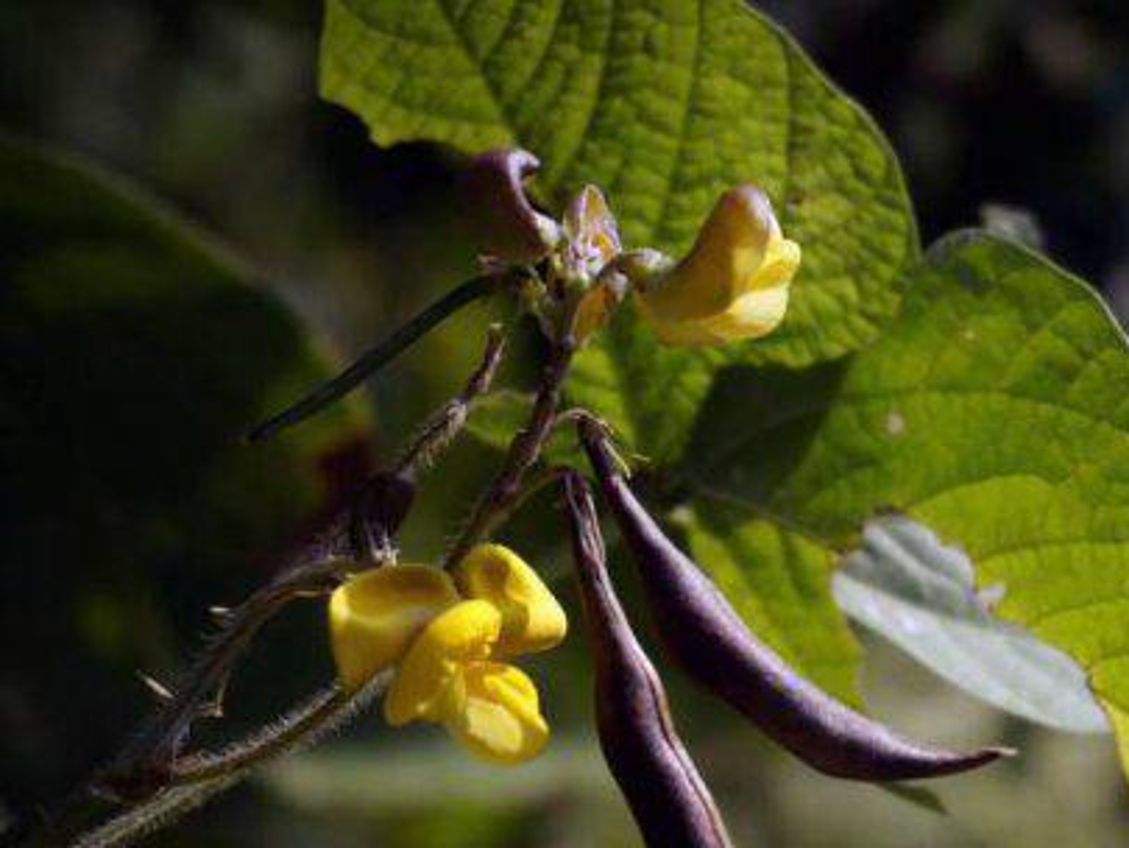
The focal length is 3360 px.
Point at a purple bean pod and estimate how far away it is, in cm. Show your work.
Location: (754, 662)
Endpoints: (586, 450), (915, 779)
Span in the image = √((915 - 586)² + (779 - 450)²) = 465 px
Actual span ≈ 3.8 cm
Depth = focal length · actual span / span in the image = 3360 · 3.8 / 465 = 27.5 cm
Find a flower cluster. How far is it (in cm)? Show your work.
Location: (653, 280)
Endpoints: (478, 213), (787, 297)
Span in the image = √((787 - 478)² + (297 - 213)²) = 320 px
Actual span ≈ 2.6 cm
Depth = focal length · actual span / span in the image = 3360 · 2.6 / 320 = 27.3 cm
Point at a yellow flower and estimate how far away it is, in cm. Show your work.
Location: (452, 645)
Endpoints: (335, 592), (539, 695)
Span in the image = √((539 - 335)² + (695 - 592)²) = 229 px
Actual span ≈ 1.8 cm
Depth = focal length · actual span / span in the image = 3360 · 1.8 / 229 = 26.4 cm
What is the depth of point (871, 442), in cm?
34.0
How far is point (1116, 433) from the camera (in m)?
0.300
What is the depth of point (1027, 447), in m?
0.315
